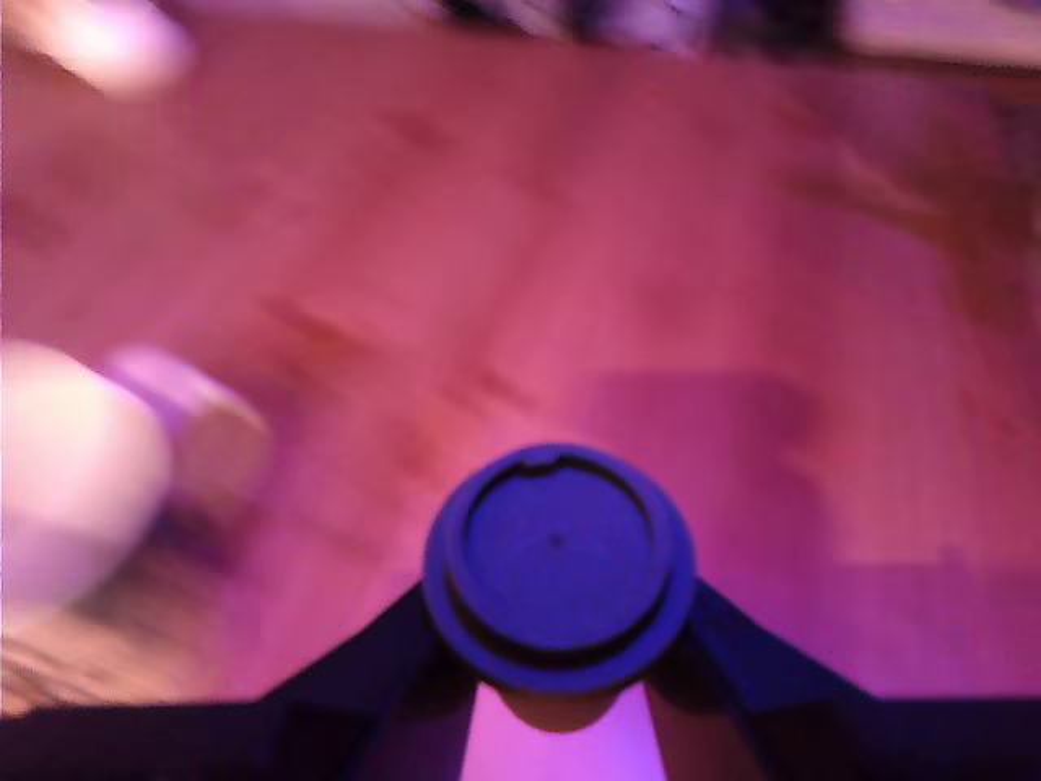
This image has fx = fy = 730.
Edge to edge, the blue coffee capsule spans 0.034 m.
The blue coffee capsule has a depth from the camera of 0.088 m.
